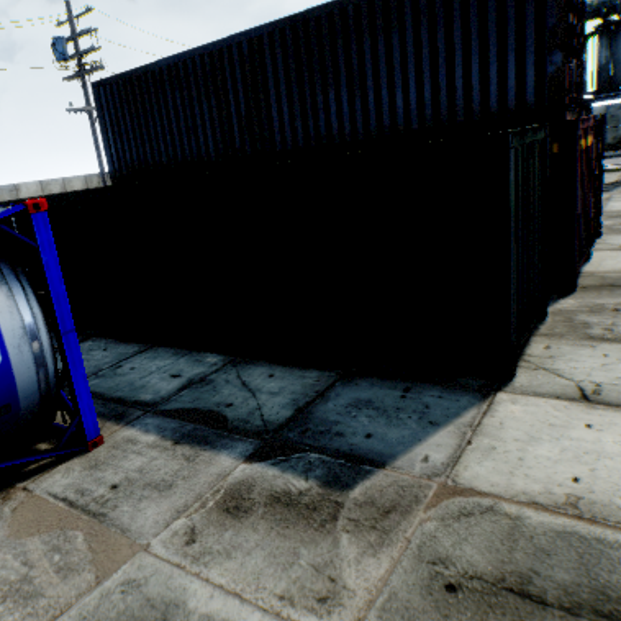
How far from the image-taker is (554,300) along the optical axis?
9.79 m

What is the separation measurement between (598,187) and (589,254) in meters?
2.56

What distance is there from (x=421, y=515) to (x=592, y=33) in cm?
2602

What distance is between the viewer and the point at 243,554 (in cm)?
431

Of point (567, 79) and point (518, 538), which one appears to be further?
point (567, 79)

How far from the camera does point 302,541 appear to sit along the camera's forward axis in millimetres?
4414

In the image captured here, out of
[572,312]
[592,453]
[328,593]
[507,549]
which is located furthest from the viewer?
[572,312]

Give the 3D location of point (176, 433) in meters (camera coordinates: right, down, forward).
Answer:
(-1.69, 1.53, 6.37)

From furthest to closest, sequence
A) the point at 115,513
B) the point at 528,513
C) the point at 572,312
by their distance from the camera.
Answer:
the point at 572,312 → the point at 115,513 → the point at 528,513

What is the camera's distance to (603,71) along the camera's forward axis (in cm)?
2354

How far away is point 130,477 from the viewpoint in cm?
552

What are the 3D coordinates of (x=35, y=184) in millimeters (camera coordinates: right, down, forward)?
(-12376, -5635, 22162)

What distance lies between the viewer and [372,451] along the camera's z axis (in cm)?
564

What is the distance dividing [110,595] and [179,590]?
1.81 feet

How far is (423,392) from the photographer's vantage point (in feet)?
22.4

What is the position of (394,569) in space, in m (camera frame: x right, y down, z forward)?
(0.60, 1.95, 4.07)

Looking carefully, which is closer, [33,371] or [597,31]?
[33,371]

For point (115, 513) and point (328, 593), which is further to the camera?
point (115, 513)

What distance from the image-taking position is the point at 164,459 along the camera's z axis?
19.1 ft

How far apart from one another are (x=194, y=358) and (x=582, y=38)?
994 cm

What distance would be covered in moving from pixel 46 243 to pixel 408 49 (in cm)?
806

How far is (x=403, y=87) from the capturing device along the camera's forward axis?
419 inches

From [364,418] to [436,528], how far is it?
1965mm
